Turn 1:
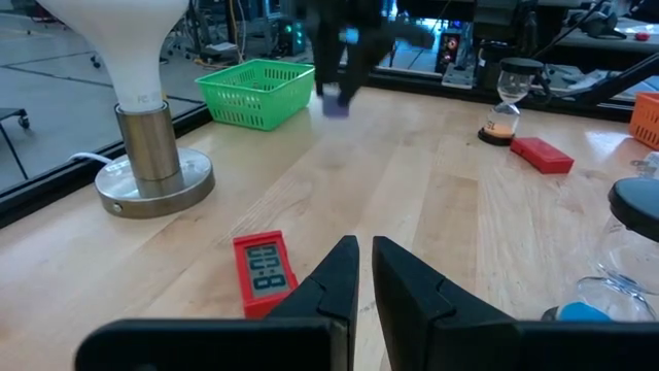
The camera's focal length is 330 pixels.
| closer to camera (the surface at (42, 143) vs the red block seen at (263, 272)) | The red block seen at (263, 272) |
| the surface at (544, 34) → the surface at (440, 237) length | 0.689 m |
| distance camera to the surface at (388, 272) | 0.084 m |
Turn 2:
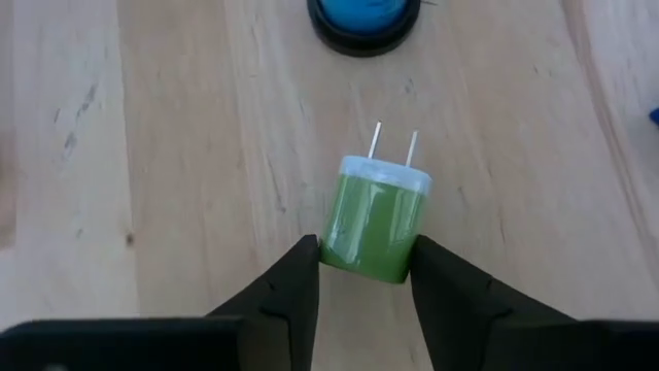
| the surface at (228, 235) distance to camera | 0.126 m |
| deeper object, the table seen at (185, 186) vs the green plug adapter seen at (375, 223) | The table |
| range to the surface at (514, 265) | 0.121 m |
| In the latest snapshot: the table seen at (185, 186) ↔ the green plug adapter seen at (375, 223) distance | 0.078 m |
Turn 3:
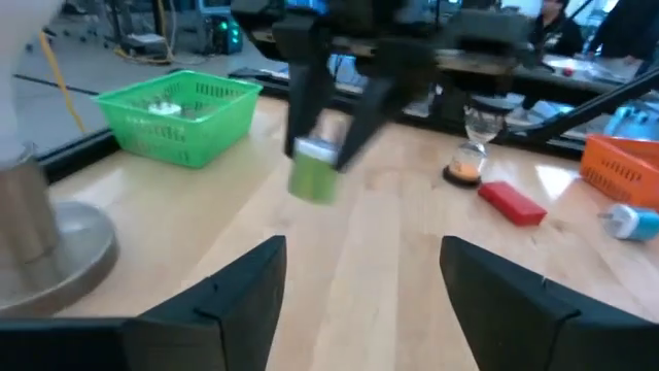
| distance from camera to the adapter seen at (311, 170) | 0.205 m |
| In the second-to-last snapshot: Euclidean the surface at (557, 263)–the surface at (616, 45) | 0.091 m |
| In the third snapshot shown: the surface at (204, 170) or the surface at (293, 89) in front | The surface at (293, 89) |
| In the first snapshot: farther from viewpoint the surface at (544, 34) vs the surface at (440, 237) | The surface at (544, 34) |
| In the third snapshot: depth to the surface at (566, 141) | 0.519 m |
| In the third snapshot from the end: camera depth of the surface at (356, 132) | 0.441 m |
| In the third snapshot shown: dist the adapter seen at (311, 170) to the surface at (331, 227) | 0.095 m |
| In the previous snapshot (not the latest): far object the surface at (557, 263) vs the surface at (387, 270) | The surface at (557, 263) |
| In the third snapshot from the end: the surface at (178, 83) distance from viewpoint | 3.293 m |
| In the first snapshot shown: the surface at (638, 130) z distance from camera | 0.439 m |
